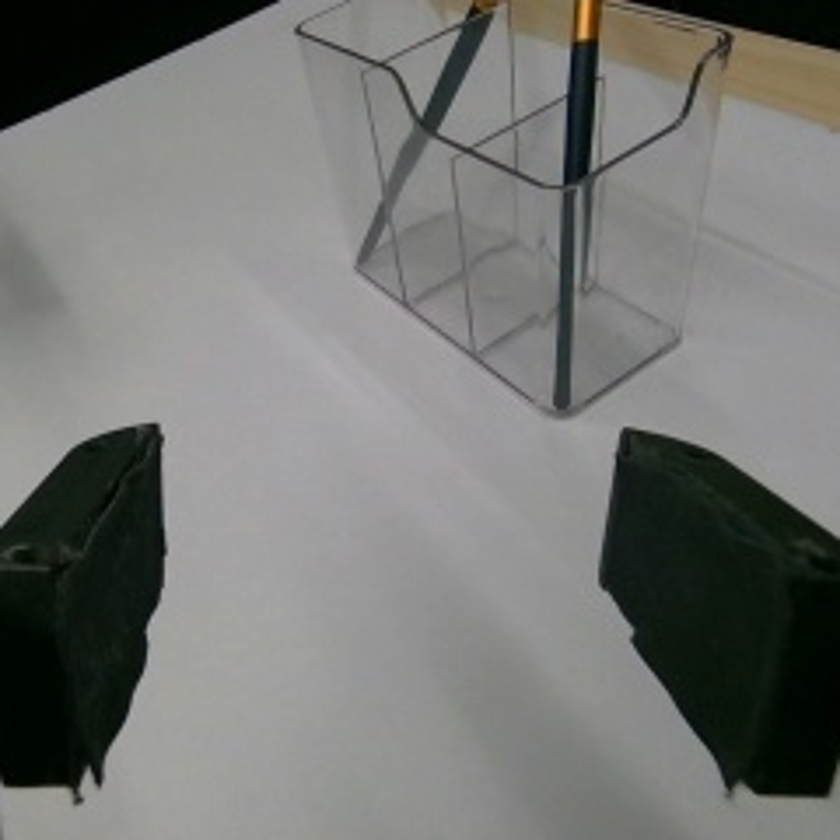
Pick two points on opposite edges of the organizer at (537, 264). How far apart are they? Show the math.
True size ~ 12.9 cm
Edges: (341, 208), (701, 208)
Size in pixels = 701 - 341 = 360 px
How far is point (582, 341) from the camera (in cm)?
22.8
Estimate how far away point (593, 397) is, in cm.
25.1
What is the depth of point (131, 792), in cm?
19.8
